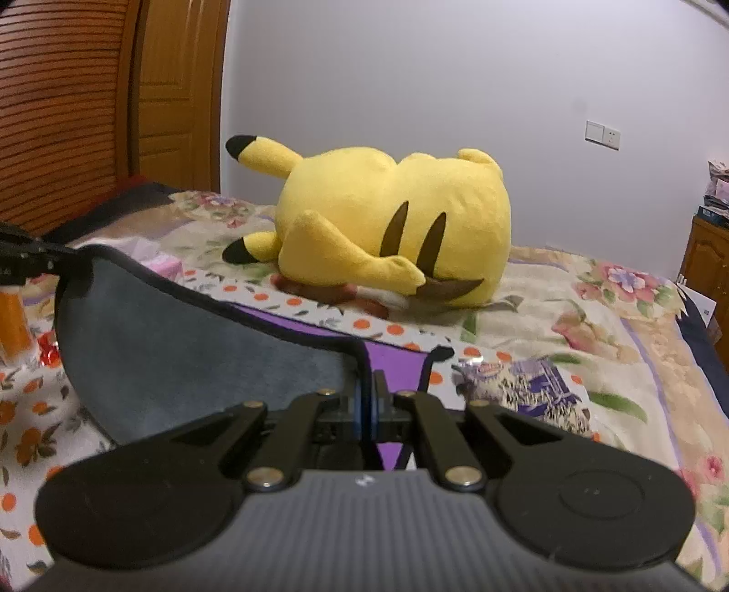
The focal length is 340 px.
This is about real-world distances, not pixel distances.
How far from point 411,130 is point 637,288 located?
45.01 inches

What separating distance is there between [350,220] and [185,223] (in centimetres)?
48.7

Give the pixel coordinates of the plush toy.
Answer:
(392, 228)

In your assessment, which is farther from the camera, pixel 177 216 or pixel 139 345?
pixel 177 216

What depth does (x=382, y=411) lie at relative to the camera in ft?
0.323

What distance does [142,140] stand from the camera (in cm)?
116.9

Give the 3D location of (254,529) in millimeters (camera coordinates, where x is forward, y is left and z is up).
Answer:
(41, 17, -36)

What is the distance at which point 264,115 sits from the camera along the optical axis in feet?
5.100

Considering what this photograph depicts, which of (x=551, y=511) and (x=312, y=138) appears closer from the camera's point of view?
(x=551, y=511)

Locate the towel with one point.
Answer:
(182,346)

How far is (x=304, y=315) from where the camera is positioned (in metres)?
0.416

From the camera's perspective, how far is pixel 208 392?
0.158 meters

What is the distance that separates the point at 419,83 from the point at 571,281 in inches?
44.60

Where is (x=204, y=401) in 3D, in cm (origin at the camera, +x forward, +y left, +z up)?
(15.6, 8.4, -5.3)

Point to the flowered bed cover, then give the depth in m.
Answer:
[592, 328], 0.469 m

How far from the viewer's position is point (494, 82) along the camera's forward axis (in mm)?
1145

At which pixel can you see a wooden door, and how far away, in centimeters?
(172, 91), 123.1 centimeters

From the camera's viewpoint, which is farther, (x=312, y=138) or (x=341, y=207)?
(x=312, y=138)

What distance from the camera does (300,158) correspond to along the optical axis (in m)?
0.528

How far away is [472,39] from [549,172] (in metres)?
0.681

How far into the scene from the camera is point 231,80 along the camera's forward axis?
1517mm
